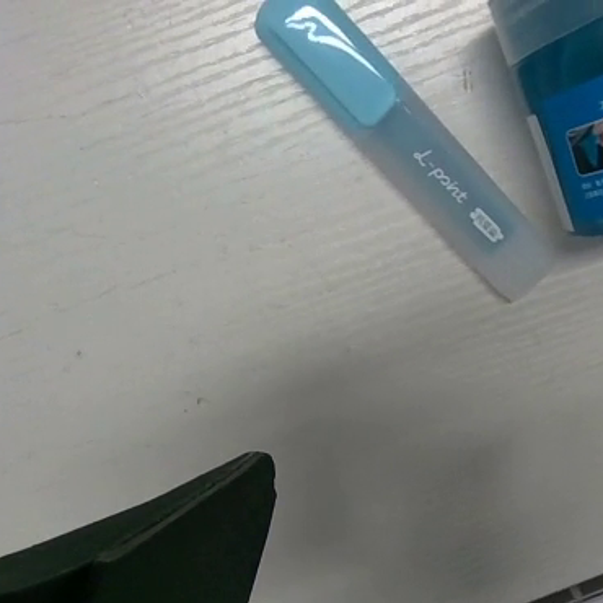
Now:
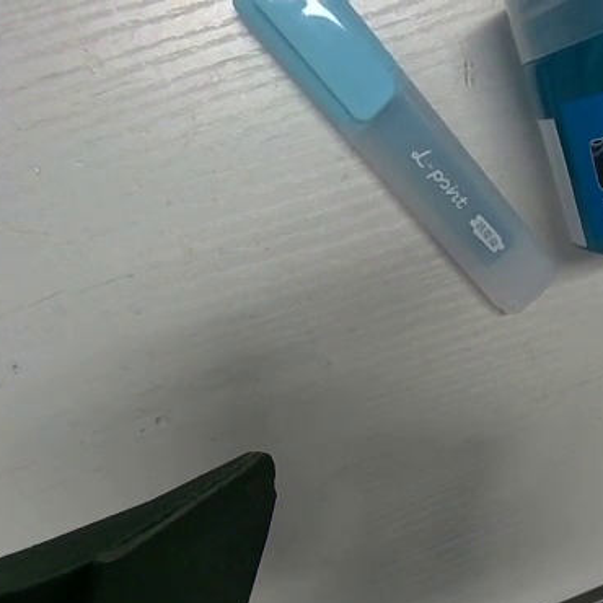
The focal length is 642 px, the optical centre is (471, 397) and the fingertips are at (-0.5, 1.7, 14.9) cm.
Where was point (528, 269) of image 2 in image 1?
[527, 257]
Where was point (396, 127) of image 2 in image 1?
[399, 131]
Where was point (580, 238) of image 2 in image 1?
[569, 224]
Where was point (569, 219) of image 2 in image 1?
[559, 207]
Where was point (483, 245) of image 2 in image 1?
[483, 235]
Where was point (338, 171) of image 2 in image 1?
[351, 174]
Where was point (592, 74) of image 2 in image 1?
[567, 70]
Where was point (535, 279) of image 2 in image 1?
[534, 267]
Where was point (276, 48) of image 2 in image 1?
[293, 67]
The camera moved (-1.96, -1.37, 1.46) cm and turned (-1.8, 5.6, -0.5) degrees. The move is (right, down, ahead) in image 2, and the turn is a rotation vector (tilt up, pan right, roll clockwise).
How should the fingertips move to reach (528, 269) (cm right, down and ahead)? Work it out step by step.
In image 1: (527, 257)
Lens distortion: small
With the camera's turn undone = (527, 257) rotated by (1.8, -5.6, 0.5) degrees = (466, 237)
Disparity in x = 466 - 528 = -62 px
Pixels from centre = 466 - 471 = -5 px
Depth = (focal length * move right - pixels from centre * move ahead) / disparity = (642 * (-1.96) - (-5) * 1.46) / (-62) = (-1258.32 - (-7.3)) / (-62) = -1251.02 / (-62) = 20.2 cm
Right of the camera = (x - centre x) * depth / focal length = (528 - 471) * 20.2 / 642 = 1.8 cm
Down from the camera = (y - centre y) * depth / focal length = (269 - 397) * 20.2 / 642 = -4.0 cm
From the fingertips = (right, down, depth) - fingertips = (1.8, -4.0, 20.2) - (-0.5, 1.7, 14.9) = (2.3, -5.7, 5.3) cm
Would closing now pinch that exact spot? no
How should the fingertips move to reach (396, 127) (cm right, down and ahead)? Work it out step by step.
In image 1: (399, 131)
Lens distortion: small
With the camera's turn undone = (399, 131) rotated by (1.8, -5.6, 0.5) degrees = (336, 102)
Disparity in x = 336 - 396 = -60 px
Pixels from centre = 336 - 471 = -135 px
Depth = (focal length * move right - pixels from centre * move ahead) / disparity = (642 * (-1.96) - (-135) * 1.46) / (-60) = (-1258.32 - (-197.1)) / (-60) = -1061.22 / (-60) = 17.7 cm
Right of the camera = (x - centre x) * depth / focal length = (396 - 471) * 17.7 / 642 = -2.1 cm
Down from the camera = (y - centre y) * depth / focal length = (127 - 397) * 17.7 / 642 = -7.4 cm
From the fingertips = (right, down, depth) - fingertips = (-2.1, -7.4, 17.7) - (-0.5, 1.7, 14.9) = (-1.6, -9.1, 2.8) cm
Would closing now pinch that exact spot? no
